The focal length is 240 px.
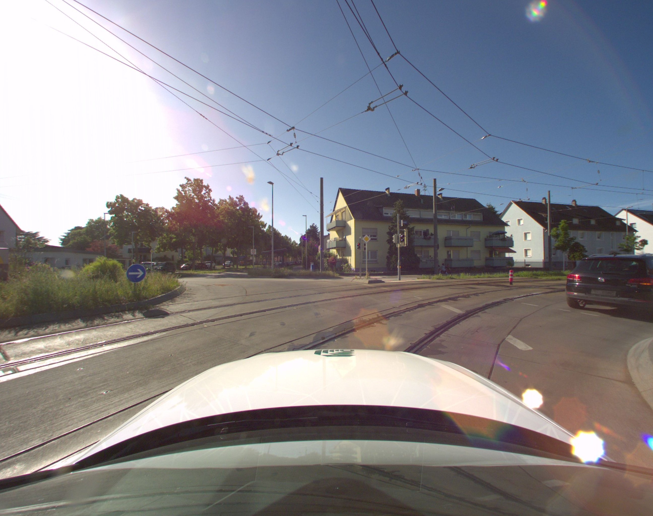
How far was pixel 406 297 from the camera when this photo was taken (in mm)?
9483

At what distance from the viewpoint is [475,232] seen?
35.3 metres

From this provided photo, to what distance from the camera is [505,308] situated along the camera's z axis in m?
7.29

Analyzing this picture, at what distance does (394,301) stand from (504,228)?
3746 centimetres

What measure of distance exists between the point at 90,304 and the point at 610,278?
13366 mm

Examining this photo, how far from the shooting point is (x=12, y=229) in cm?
3041

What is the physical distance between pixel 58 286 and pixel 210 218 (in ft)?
107

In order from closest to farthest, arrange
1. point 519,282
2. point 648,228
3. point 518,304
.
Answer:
point 518,304, point 519,282, point 648,228

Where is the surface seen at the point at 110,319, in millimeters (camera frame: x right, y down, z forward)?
(-5282, 1497, 5855)

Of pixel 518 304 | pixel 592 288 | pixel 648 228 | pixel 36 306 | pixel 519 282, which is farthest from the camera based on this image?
pixel 648 228

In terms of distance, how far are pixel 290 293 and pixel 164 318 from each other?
487 centimetres

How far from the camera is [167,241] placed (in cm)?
5041

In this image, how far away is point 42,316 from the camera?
571 cm

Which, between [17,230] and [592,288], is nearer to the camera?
[592,288]

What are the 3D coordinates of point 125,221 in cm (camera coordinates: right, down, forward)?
(-2945, -497, 3503)

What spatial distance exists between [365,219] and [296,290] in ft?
67.4

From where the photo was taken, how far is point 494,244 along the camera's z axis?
3446cm

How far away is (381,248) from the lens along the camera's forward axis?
31.0 meters

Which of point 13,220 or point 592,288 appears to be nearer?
point 592,288

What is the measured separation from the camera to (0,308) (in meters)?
5.47

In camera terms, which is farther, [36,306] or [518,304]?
[518,304]

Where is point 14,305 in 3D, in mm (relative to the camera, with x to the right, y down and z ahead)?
(-7319, 1116, 5645)

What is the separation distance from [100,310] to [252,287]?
5869 millimetres
